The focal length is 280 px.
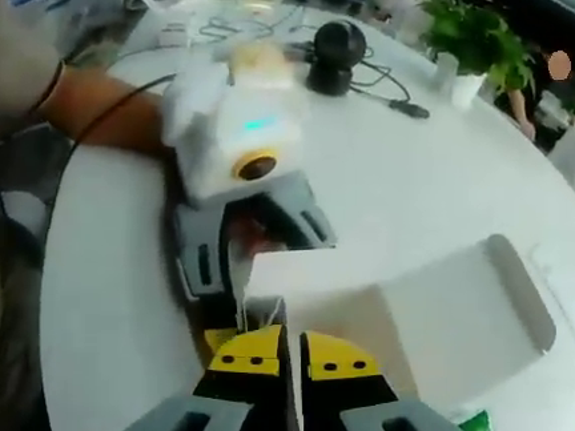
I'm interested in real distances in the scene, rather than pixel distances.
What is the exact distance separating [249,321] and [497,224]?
1.264 feet

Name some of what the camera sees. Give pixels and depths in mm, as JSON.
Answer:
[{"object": "box lid", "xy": [463, 314], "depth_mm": 123}]

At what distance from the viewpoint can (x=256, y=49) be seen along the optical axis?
44.2cm

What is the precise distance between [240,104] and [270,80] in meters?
0.335

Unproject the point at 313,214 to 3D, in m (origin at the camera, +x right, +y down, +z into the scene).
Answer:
(0.019, 0.000, 0.205)

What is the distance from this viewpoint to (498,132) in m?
0.621

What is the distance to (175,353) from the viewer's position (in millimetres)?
171

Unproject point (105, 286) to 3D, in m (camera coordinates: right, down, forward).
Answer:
(-0.146, 0.059, 0.187)

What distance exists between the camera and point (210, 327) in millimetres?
162

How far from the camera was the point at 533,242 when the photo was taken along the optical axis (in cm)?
32.6

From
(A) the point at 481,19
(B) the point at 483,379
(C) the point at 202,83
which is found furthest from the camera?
(A) the point at 481,19

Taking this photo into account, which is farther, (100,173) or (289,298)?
(100,173)

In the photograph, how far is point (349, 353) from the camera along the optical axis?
0.294ft

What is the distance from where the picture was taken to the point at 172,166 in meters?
0.287

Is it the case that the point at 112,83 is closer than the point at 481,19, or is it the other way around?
the point at 112,83

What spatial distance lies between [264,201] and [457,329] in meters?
0.152

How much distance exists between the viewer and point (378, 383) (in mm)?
70

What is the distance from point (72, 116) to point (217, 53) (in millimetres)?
346
